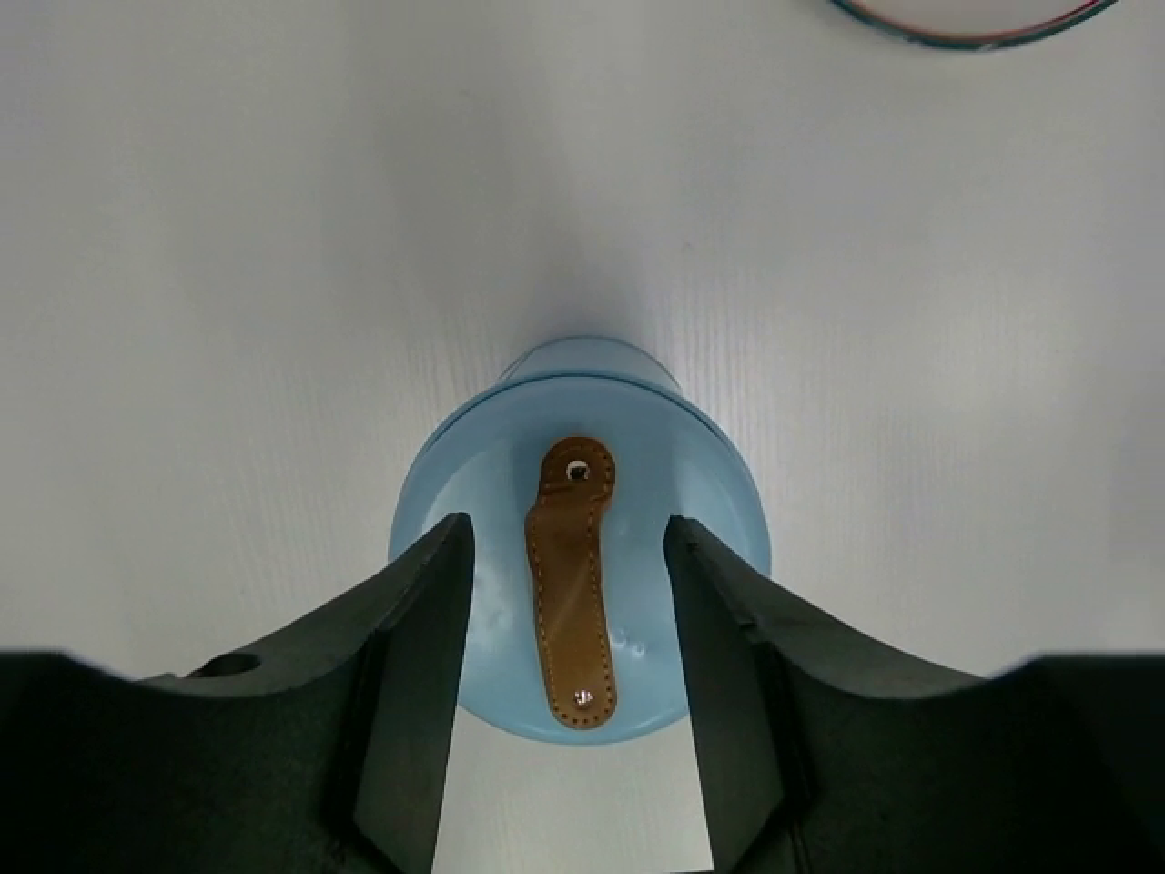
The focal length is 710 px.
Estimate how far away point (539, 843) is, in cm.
40.6
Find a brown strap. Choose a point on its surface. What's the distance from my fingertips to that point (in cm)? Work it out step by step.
Where the fingertips would meet: pixel (576, 535), depth ≈ 14.9 cm
Brown strap: pixel (576, 487), depth ≈ 17.7 cm
Forward = object depth - fingertip depth = 17.7 - 14.9 = 2.8 cm
Right of the fingertips ≈ 0.0 cm
Down from the fingertips ≈ -0.8 cm
Straight-line distance = √(forward² + right² + down²) = √(2.8² + 0.0² + (-0.8)²) = 2.9 cm
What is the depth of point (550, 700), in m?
0.190
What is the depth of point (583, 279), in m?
0.332
